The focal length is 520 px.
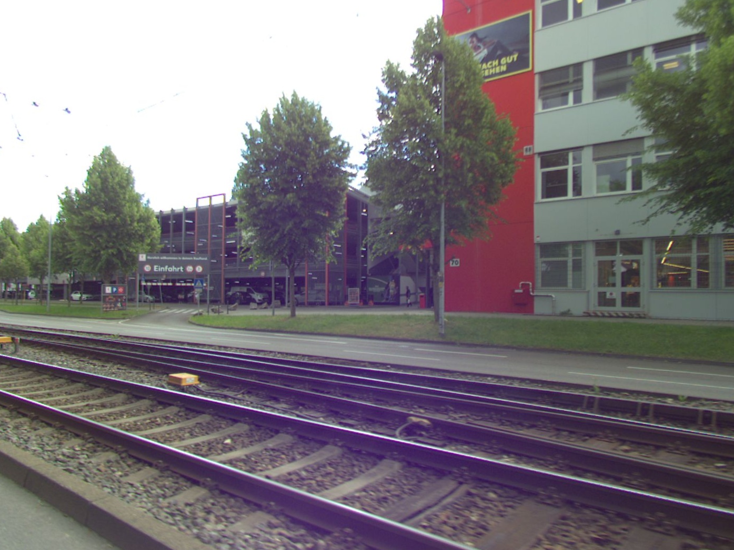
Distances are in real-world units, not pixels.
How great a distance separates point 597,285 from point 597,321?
548cm

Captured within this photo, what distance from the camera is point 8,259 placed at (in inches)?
2138

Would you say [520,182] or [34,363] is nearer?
[34,363]

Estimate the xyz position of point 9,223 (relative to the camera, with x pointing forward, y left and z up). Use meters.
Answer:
(68.16, 49.28, 6.91)

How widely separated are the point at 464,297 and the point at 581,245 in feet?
21.0

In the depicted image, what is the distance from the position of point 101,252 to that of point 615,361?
36.0 m

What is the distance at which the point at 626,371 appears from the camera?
12.5 metres

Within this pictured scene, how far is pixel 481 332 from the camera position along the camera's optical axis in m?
21.3

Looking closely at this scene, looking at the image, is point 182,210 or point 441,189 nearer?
point 441,189

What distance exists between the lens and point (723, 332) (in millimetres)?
17951

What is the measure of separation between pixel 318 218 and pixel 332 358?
51.8 ft

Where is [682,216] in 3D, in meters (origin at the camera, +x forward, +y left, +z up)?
(20.23, -11.35, 2.06)

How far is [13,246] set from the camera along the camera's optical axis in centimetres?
6742

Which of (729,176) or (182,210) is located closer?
(729,176)

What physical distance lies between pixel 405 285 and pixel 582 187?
22.1 m

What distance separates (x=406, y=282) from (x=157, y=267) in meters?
23.0

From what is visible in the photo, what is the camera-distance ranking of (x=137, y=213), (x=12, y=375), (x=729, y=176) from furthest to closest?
(x=137, y=213) → (x=729, y=176) → (x=12, y=375)

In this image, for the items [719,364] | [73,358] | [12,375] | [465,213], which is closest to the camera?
[12,375]

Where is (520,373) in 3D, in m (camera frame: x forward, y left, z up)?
(10.76, -3.01, -1.90)

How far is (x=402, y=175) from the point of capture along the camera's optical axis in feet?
69.9

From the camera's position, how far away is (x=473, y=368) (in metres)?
11.4

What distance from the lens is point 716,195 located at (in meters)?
16.5

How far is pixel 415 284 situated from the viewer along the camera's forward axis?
52.7m
